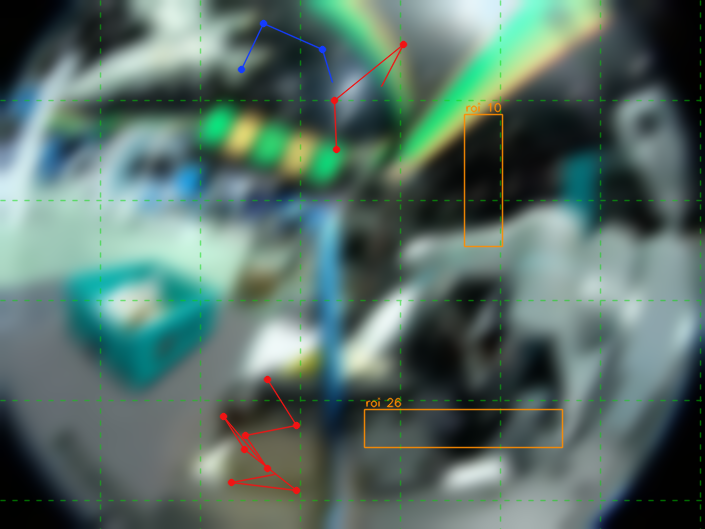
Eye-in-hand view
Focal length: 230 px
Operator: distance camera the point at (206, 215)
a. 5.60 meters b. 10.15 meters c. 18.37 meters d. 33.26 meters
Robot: a
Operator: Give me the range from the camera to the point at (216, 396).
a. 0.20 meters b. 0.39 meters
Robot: b
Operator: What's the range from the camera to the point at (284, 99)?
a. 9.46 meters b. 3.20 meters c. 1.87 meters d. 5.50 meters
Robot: d
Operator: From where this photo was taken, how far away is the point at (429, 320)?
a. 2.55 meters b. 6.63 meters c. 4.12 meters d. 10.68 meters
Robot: a
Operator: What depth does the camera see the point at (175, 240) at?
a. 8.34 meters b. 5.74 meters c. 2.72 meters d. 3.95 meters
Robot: d
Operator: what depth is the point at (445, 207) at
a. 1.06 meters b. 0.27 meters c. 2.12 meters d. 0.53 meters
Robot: c
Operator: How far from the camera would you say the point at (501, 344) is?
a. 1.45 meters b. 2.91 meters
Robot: b
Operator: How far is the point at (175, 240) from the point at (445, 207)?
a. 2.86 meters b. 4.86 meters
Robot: b
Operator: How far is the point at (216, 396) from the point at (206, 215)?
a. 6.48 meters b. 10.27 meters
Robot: a
